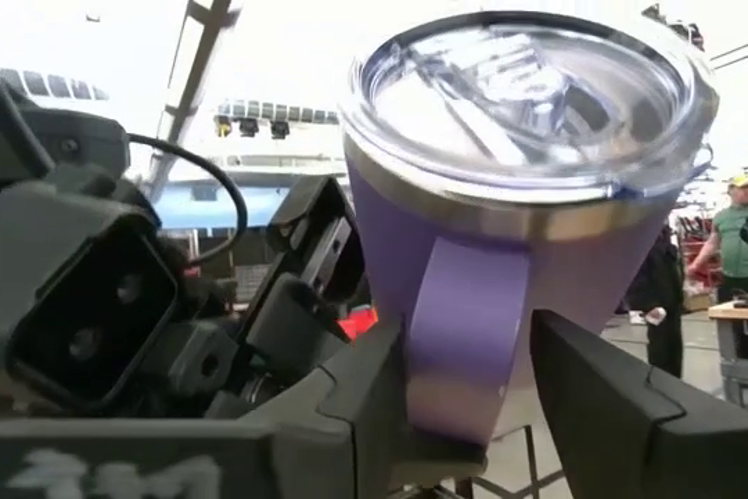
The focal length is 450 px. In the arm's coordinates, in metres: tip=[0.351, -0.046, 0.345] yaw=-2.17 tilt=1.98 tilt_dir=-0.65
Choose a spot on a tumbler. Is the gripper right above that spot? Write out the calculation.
Tumbler: pixel (528, 117)
Where the gripper would land: (467, 326)
Gap right in the image: about 0.019 m
Gap up in the image: about -0.009 m (measured parallel to the ground, though from here the point appears above the landing spot)
Image right, in the arm's axes = (cos(yaw), sin(yaw)) = (cos(-2.17), sin(-2.17)) = (-0.564, -0.826)
Image up, in the arm's axes = (-sin(yaw), cos(yaw)) = (0.826, -0.564)
Move = gap right * image right + gap up * image up = 0.019 * (-0.564, -0.826) + (-0.009) * (0.826, -0.564) = (-0.018, -0.011) m
Goal = tip + move = (0.351, -0.046) + (-0.018, -0.011) = (0.333, -0.057) m
Length of the move = sqrt((-0.018)^2 + (-0.011)^2) = 0.021 m
Lined up (within 0.02 m)? 0.021 >= 0.02, so no
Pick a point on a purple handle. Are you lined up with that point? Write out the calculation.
Purple handle: pixel (467, 323)
Where the gripper would land: (467, 326)
Gap right in the image: about -0.003 m
Gap up in the image: about -0.021 m
Image right, in the arm's axes = (cos(yaw), sin(yaw)) = (cos(-2.17), sin(-2.17)) = (-0.564, -0.826)
Image up, in the arm's axes = (-sin(yaw), cos(yaw)) = (0.826, -0.564)
Move = gap right * image right + gap up * image up = -0.003 * (-0.564, -0.826) + (-0.021) * (0.826, -0.564) = (-0.016, 0.014) m
Goal = tip + move = (0.351, -0.046) + (-0.016, 0.014) = (0.335, -0.032) m
Length of the move = sqrt((-0.016)^2 + 0.014^2) = 0.021 m
Lined up (within 0.02 m)? 0.021 >= 0.02, so no
